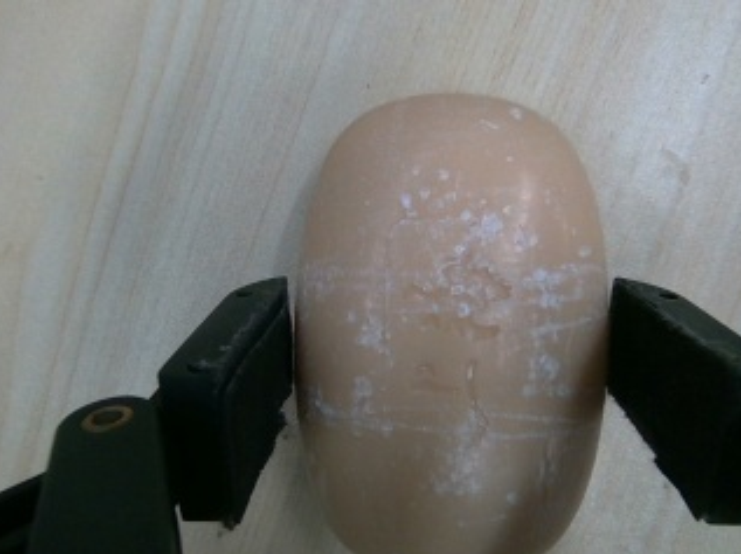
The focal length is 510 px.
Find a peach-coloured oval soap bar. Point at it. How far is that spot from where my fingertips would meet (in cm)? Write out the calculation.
Where the fingertips would meet: at (447, 314), depth: about 11.4 cm
Peach-coloured oval soap bar: at (454, 277), depth: about 7.6 cm
Forward = object depth - fingertip depth = 7.6 - 11.4 = -3.8 cm
Right of the fingertips: about -0.2 cm
Down from the fingertips: about -0.8 cm
Straight-line distance = sqrt(forward^2 + right^2 + down^2) = sqrt((-3.8)^2 + (-0.2)^2 + (-0.8)^2) = 3.9 cm
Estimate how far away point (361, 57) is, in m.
0.11
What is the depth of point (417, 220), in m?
0.08
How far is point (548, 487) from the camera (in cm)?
7.8
